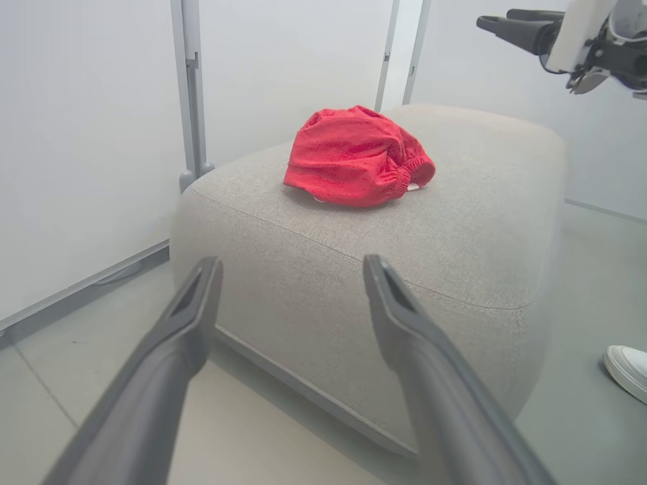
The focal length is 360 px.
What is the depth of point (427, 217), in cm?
44.6
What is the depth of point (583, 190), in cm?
121.3
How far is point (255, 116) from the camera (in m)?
1.029
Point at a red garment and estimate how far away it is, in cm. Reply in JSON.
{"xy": [358, 159], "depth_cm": 44.7}
